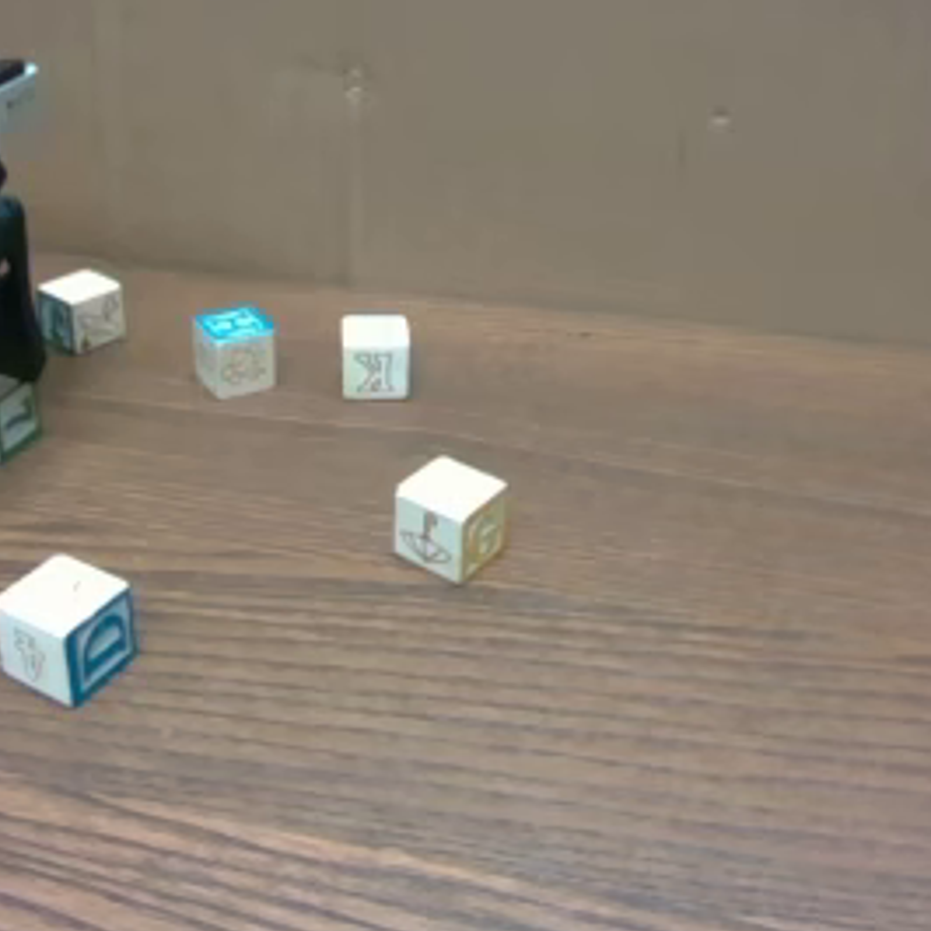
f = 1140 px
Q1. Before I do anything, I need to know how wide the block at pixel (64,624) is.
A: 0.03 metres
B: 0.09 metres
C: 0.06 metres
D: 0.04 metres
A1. D

